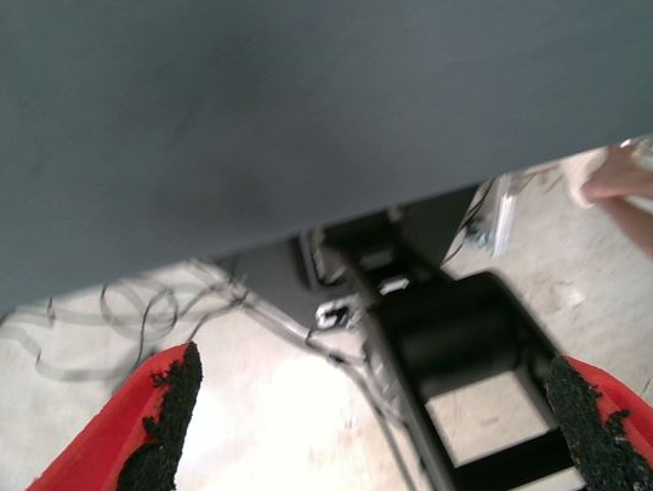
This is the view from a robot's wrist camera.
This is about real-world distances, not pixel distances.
Q: Can you estimate how far the spot at (x=189, y=237) is from the spot at (x=288, y=451)?
A: 1.73 m
Q: Check whether the distance from the camera to the spot at (x=322, y=458) exceeds 1 m.
A: Yep
Q: Depth-wise, the spot at (x=606, y=123) or the spot at (x=581, y=221): which comes first?
A: The spot at (x=606, y=123)
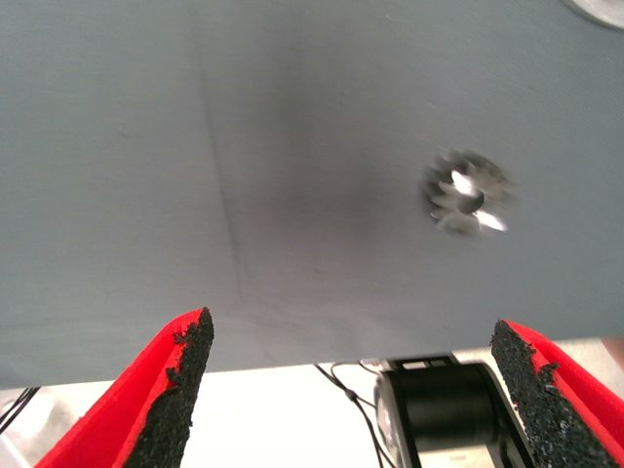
Q: Can you estimate how far the spot at (x=71, y=51) is from the spot at (x=197, y=91)?
A: 0.05 m
Q: Check whether the distance from the camera to the spot at (x=38, y=280) exceeds 0.3 m.
A: Nope
Q: Depth-wise, the spot at (x=71, y=51) or the spot at (x=579, y=387): which comes first?
A: The spot at (x=579, y=387)
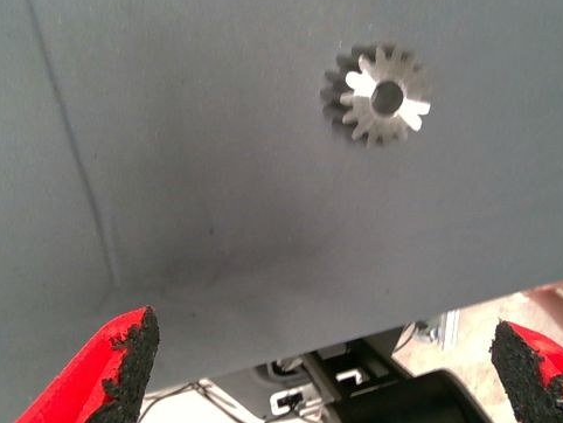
Q: Can you estimate how far the spot at (x=8, y=42) is from the spot at (x=301, y=146)?
A: 0.12 m
Q: Check whether the distance from the camera to the spot at (x=8, y=42) exceeds 0.3 m.
A: Nope
Q: Depth-wise, the spot at (x=396, y=110) or the spot at (x=555, y=165): which comes first?
A: The spot at (x=396, y=110)
